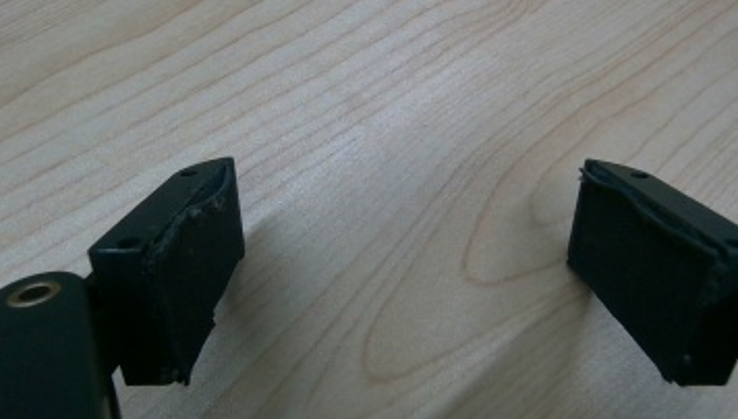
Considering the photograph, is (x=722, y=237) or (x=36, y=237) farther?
(x=36, y=237)

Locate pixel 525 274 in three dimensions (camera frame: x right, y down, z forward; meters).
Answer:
(0.035, 0.015, 0.100)

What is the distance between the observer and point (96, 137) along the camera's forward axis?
0.379 feet

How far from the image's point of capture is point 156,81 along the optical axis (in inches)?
4.82

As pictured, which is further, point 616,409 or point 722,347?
point 616,409

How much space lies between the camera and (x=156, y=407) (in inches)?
3.56

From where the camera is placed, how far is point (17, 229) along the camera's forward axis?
0.11 m

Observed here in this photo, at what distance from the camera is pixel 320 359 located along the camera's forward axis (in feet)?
0.31

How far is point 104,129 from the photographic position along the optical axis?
4.58 inches

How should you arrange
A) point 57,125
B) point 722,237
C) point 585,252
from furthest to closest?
1. point 57,125
2. point 585,252
3. point 722,237

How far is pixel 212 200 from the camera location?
0.252 feet

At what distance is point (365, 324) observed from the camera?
0.10 metres

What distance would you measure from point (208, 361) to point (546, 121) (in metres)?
0.10

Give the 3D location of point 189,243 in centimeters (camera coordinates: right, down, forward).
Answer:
(-2.7, 0.5, 6.9)

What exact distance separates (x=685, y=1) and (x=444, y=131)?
91 mm

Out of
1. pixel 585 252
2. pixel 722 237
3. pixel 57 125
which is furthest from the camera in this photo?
pixel 57 125

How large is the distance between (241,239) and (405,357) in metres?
0.04

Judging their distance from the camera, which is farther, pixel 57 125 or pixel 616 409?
pixel 57 125

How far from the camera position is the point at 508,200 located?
0.353 feet

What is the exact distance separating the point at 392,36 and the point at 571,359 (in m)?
0.10

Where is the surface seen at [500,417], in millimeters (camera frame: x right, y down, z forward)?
(26, 41, 89)

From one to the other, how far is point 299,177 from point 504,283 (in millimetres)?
54

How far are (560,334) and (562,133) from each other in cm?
5.1
